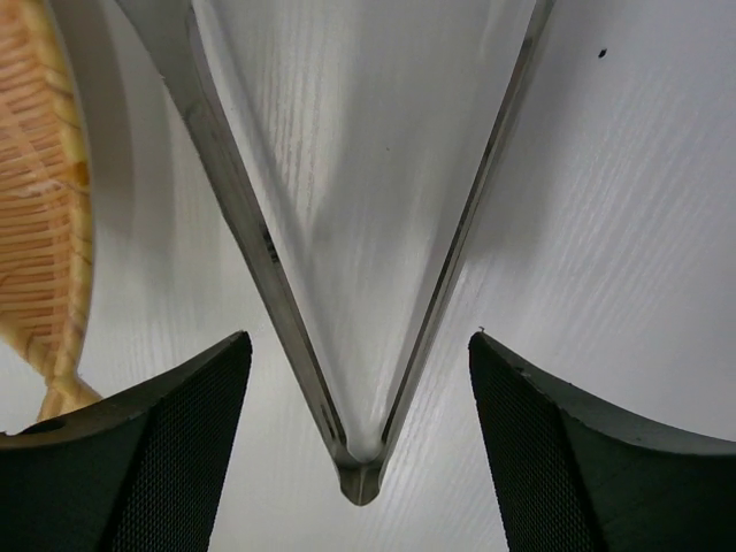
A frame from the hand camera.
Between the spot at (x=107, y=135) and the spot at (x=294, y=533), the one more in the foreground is the spot at (x=107, y=135).
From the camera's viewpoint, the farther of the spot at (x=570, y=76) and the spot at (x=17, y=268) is the spot at (x=17, y=268).
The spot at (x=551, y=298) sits 17.3 centimetres from the camera.
